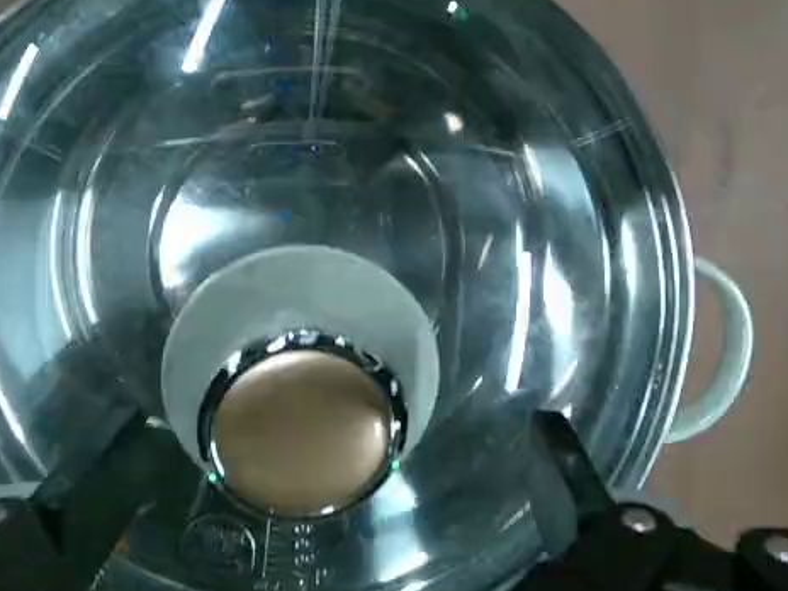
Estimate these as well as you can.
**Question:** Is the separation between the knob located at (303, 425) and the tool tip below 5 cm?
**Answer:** yes

